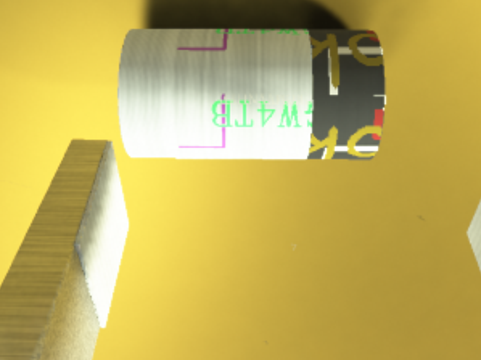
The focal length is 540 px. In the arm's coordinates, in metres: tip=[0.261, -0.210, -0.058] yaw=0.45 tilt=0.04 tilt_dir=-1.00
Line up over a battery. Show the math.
Battery: pixel (251, 94)
Spot straight below the gripper: (294, 101)
Error right in the image ≈ -0.009 m
Error up in the image ≈ 0.001 m
Image right, in the arm's axes = (cos(yaw), sin(yaw)) = (cos(0.45), sin(0.45)) = (0.900, 0.435)
Image up, in the arm's axes = (-sin(yaw), cos(yaw)) = (-0.435, 0.900)
Move = error right * image right + error up * image up = -0.009 * (0.900, 0.435) + 0.001 * (-0.435, 0.900) = (-0.009, -0.003) m
New position = tip + move = (0.261, -0.210) + (-0.009, -0.003) = (0.252, -0.213) m
Distance to move = sqrt((-0.009)^2 + (-0.003)^2) = 0.009 m
Lined up before the move (within 0.02 m)? 0.009 < 0.02, so yes
